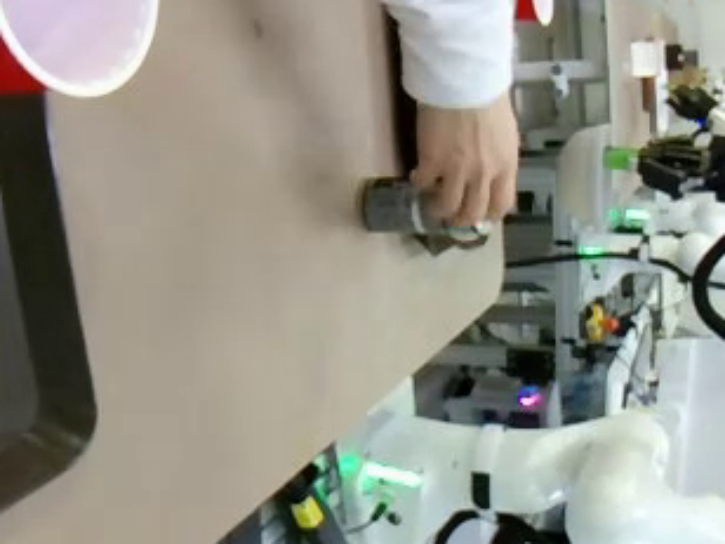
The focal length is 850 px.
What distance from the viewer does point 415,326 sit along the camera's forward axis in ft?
3.761

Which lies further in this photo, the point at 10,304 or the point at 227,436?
the point at 227,436

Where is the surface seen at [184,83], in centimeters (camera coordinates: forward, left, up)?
(62.3, 13.2, 14.3)

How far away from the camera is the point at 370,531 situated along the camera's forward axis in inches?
48.59

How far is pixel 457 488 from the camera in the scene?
1239mm

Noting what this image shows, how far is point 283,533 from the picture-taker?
1026 mm

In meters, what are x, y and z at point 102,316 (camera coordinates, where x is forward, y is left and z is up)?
(0.542, 0.170, -0.027)

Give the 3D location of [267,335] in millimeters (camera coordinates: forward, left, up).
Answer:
(749, 84, -55)

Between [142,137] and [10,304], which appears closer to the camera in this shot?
[10,304]

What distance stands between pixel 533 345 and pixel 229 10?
2.529 m

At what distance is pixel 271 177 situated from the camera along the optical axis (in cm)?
75.0

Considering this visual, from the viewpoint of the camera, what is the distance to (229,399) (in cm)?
69.9

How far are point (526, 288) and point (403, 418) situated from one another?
180.7cm

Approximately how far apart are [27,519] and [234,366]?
0.249 meters

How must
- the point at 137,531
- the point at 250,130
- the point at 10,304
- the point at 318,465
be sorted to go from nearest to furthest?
the point at 10,304 < the point at 137,531 < the point at 250,130 < the point at 318,465

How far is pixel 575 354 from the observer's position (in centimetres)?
288.8

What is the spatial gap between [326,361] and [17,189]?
1.558 feet

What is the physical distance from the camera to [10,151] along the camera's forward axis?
42.8 centimetres

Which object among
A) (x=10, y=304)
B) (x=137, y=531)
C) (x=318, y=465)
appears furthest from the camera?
(x=318, y=465)

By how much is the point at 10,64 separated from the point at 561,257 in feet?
8.692

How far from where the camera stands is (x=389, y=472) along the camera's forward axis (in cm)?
122.6

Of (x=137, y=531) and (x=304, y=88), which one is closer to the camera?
(x=137, y=531)

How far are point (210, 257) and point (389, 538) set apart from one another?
758 millimetres
